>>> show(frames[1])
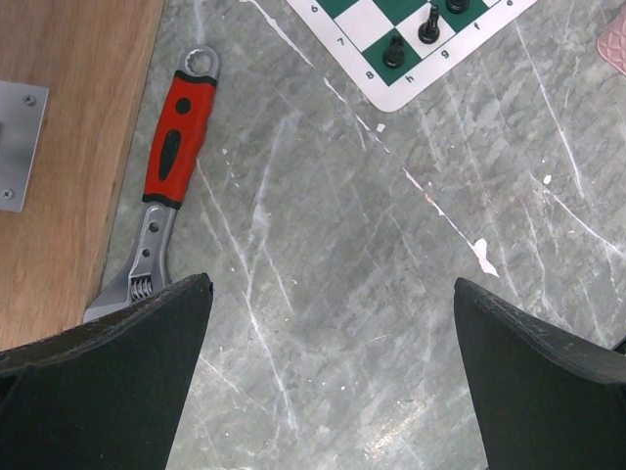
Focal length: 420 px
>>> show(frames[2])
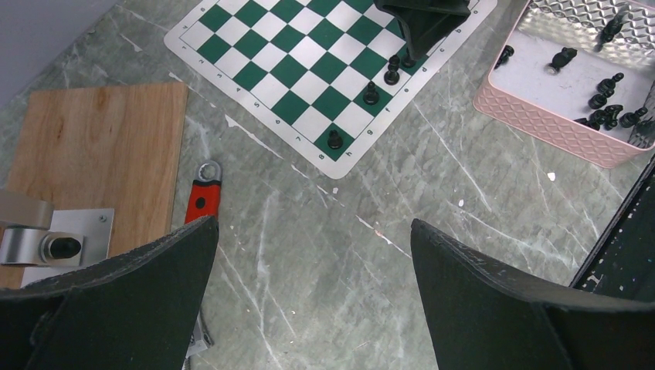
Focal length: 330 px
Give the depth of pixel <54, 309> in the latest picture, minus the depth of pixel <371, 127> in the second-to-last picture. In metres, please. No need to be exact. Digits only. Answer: -0.28
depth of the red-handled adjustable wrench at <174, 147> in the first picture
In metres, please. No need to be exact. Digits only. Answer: 0.34
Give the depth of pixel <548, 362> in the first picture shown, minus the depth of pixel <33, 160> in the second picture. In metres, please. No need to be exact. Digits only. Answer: -0.35
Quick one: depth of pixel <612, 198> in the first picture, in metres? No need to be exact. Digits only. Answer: 0.32
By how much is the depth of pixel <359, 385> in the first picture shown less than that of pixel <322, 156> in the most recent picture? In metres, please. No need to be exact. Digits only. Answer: 0.08
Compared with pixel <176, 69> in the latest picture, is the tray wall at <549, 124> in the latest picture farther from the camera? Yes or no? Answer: no
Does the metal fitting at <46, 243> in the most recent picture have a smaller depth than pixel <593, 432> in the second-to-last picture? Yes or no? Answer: no
